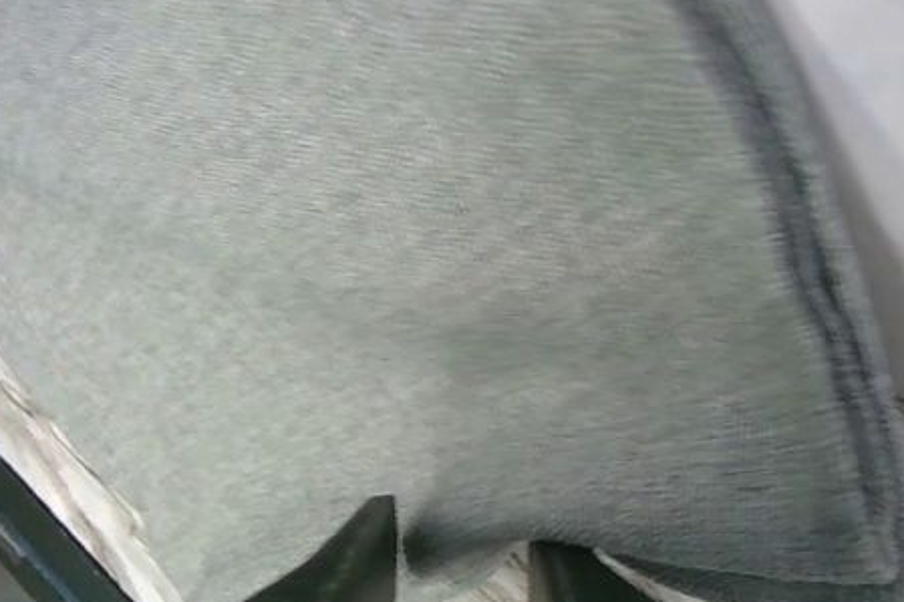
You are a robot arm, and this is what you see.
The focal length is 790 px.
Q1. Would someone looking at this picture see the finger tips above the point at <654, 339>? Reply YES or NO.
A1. NO.

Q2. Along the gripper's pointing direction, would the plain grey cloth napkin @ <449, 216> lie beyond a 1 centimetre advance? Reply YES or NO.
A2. YES.

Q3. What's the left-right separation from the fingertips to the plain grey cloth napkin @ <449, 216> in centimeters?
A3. left 0.1

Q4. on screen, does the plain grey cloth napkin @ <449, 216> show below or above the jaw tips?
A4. Above.

